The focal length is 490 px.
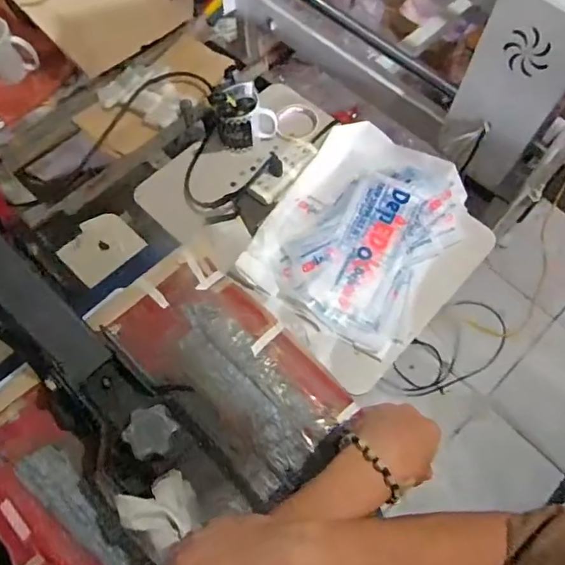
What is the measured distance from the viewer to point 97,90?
99.2 cm

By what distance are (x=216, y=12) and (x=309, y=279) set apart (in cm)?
101.2

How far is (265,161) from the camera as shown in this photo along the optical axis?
2.944ft

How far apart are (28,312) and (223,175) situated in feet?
1.604

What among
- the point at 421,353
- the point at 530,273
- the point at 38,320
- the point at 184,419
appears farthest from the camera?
the point at 530,273

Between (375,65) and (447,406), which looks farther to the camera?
(447,406)

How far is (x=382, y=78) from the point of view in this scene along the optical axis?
109.7 cm

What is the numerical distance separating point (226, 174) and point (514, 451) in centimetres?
126.4

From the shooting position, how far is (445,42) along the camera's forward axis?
4.353 feet

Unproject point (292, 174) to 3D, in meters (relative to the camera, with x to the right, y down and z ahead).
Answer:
(0.019, -0.198, 0.901)

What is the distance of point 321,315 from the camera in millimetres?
812

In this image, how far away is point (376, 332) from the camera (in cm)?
79.4

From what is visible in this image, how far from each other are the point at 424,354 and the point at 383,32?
41.67 inches

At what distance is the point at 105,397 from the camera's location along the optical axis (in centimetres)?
52.3

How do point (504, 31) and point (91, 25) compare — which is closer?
point (504, 31)

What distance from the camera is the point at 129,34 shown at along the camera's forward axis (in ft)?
3.292

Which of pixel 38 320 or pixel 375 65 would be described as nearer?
pixel 38 320

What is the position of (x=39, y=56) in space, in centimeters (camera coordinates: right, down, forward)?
(-48.3, -44.9, 98.1)

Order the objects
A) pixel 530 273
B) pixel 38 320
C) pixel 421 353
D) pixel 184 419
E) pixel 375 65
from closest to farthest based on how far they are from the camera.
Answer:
1. pixel 38 320
2. pixel 184 419
3. pixel 375 65
4. pixel 421 353
5. pixel 530 273

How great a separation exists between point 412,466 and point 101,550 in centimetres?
34.7

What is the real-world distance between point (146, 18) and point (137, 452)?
896mm

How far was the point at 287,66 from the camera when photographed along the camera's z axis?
147.9cm

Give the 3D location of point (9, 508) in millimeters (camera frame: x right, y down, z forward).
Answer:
(-296, 244, 536)
